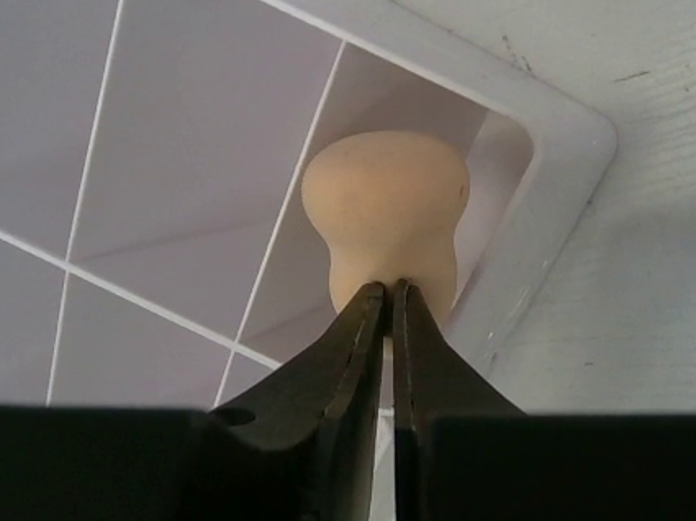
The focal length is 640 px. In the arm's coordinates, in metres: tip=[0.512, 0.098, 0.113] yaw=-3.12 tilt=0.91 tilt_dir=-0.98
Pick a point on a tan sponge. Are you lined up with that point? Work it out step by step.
Tan sponge: pixel (382, 197)
Going straight down, the gripper lands at: (530, 253)
Gap right in the image ≈ 0.002 m
Gap up in the image ≈ 0.025 m
Image right, in the arm's axes = (cos(yaw), sin(yaw)) = (cos(-3.12), sin(-3.12)) = (-1.000, -0.022)
Image up, in the arm's axes = (-sin(yaw), cos(yaw)) = (0.022, -1.000)
Move = gap right * image right + gap up * image up = 0.002 * (-1.000, -0.022) + 0.025 * (0.022, -1.000) = (-0.001, -0.025) m
Target = tip + move = (0.512, 0.098) + (-0.001, -0.025) = (0.511, 0.073) m
Length of the move = sqrt((-0.001)^2 + (-0.025)^2) = 0.025 m
Lined up (within 0.02 m)? 0.025 >= 0.02, so no
